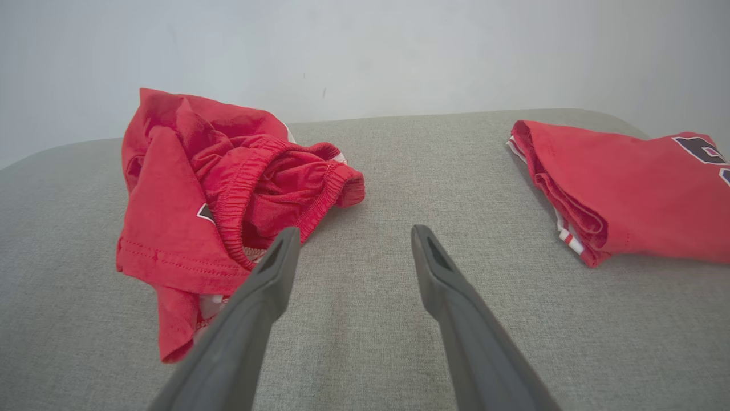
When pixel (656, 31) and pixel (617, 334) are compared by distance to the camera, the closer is pixel (617, 334).
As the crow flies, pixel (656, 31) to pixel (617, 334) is 0.59 metres.
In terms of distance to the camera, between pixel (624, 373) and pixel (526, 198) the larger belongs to pixel (526, 198).
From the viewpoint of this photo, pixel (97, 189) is 0.31 metres away.
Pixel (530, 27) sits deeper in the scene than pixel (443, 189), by 0.20 metres.
